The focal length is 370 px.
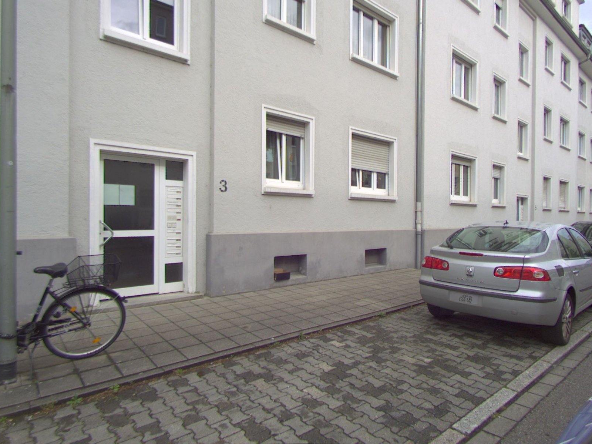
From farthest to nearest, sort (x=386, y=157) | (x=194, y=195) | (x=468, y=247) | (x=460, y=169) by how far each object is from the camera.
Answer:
(x=460, y=169) → (x=386, y=157) → (x=194, y=195) → (x=468, y=247)

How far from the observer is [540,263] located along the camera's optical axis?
4.08 meters

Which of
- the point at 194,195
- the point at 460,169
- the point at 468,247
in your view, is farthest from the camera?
the point at 460,169

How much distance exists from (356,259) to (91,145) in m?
5.64

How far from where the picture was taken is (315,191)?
303 inches

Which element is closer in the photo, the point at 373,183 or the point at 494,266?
the point at 494,266

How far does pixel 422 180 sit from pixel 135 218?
7425 millimetres

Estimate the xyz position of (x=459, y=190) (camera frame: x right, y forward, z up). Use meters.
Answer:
(5.29, 11.72, 0.98)

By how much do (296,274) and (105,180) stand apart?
12.6ft

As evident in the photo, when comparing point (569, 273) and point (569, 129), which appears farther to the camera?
point (569, 129)

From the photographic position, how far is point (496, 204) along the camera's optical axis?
42.3 feet

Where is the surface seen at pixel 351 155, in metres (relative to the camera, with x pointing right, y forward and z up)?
(1.27, 8.39, 1.45)

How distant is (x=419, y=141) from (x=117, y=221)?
7.75 m

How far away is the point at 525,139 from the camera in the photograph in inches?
607

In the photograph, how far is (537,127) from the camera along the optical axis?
15.5 m

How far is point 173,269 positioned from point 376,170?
5.53 metres

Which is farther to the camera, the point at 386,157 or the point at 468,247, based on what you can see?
the point at 386,157

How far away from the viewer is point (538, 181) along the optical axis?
51.5 feet

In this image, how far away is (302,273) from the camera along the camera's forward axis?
299 inches

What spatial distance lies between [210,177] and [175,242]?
1207 mm

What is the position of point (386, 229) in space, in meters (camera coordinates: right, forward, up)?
(2.27, 9.12, -0.19)

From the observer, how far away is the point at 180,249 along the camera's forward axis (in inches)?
245

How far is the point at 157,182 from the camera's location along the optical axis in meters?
5.96
